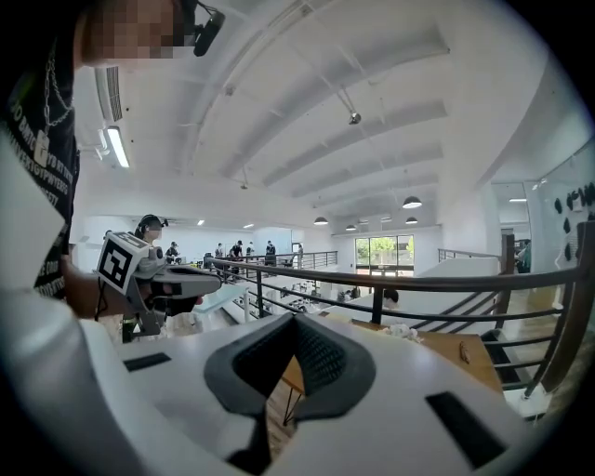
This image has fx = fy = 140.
From the camera's viewpoint, is pixel (272, 156) closer in than pixel (266, 131)?
Answer:
No
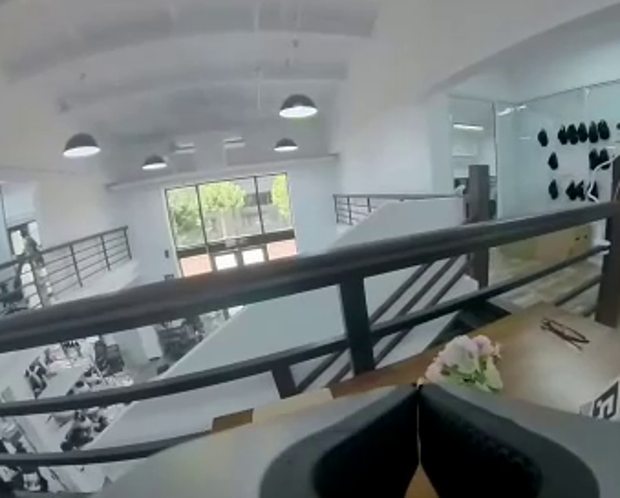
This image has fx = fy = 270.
From the camera's viewpoint, is pixel (202, 207) closer in than pixel (247, 334)?
Answer:
No
